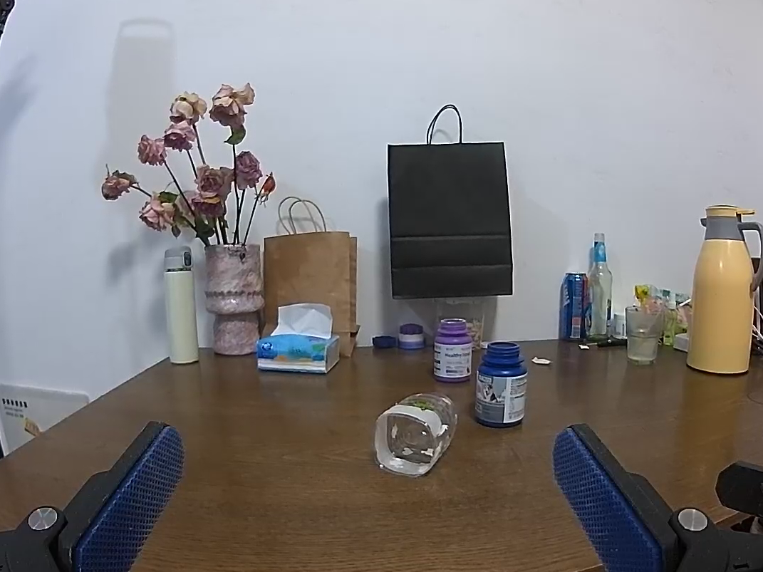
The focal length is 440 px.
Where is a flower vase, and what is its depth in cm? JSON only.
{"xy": [233, 293], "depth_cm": 88.8}
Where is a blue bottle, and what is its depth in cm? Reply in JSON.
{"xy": [502, 373], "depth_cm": 50.0}
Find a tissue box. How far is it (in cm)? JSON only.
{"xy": [281, 350], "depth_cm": 77.6}
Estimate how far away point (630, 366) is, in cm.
73.4
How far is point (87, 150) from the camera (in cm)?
96.3
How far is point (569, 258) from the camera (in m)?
1.018
